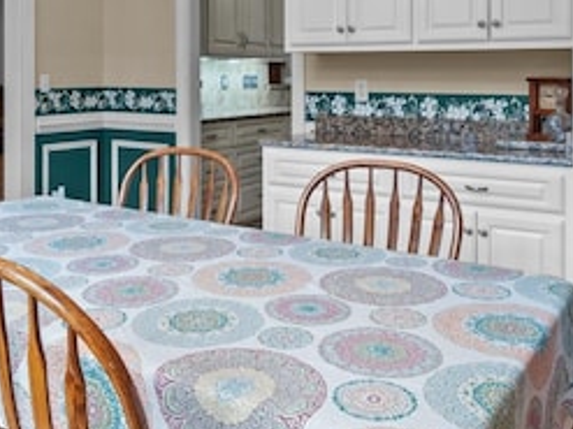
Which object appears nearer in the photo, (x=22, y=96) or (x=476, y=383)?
(x=476, y=383)

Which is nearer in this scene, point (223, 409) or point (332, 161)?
point (223, 409)

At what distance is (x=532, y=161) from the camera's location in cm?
298

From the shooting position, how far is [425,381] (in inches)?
46.5

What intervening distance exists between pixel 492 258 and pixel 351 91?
130cm

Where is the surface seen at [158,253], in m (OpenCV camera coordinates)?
(-0.32, 0.09, 1.88)

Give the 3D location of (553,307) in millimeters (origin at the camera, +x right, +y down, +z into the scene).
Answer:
(498, 167, 1529)

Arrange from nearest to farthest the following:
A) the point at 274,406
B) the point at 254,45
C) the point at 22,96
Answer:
the point at 274,406 → the point at 22,96 → the point at 254,45

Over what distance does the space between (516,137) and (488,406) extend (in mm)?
2636

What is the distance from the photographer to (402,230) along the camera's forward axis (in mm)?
3204

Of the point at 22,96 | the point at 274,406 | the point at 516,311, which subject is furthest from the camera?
the point at 22,96

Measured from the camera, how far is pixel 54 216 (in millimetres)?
2293

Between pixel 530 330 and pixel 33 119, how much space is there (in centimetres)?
358

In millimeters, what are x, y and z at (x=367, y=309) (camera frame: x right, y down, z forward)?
(149, 174, 1503)

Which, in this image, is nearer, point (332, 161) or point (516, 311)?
point (516, 311)

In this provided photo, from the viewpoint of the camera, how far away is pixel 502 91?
3.63 meters

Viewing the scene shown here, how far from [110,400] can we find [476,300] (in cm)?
74

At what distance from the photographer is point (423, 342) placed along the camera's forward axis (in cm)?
134

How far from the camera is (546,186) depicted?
9.78ft

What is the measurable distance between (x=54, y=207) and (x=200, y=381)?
1.46m

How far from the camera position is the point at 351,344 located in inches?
51.9

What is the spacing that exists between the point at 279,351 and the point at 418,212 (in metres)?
1.05

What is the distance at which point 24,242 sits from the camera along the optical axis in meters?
1.97
